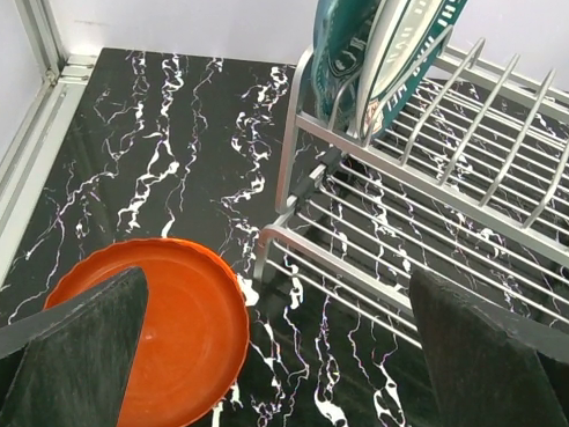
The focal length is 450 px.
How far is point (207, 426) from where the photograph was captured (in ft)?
1.24

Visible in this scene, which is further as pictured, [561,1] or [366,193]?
[561,1]

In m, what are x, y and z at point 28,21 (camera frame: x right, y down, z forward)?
(-0.351, -0.263, 0.621)

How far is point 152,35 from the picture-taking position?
0.68 m

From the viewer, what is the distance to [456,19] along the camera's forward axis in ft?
1.26

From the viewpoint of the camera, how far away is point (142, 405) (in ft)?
1.22

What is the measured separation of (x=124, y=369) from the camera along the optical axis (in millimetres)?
126

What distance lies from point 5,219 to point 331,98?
40.5 cm

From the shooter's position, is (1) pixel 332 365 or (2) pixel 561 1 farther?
(2) pixel 561 1

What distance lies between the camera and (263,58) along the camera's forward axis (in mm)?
715

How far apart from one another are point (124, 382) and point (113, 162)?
468 millimetres

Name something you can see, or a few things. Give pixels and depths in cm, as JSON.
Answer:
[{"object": "red-orange plate", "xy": [165, 336], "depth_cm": 40.7}]

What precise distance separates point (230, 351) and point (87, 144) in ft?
1.10

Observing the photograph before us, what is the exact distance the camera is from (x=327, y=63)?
10.50 inches

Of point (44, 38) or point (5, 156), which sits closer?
point (5, 156)

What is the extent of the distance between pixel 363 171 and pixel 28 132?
1.463 ft

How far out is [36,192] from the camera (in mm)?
516

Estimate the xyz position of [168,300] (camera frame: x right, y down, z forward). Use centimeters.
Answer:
(-10.9, 8.2, 42.2)
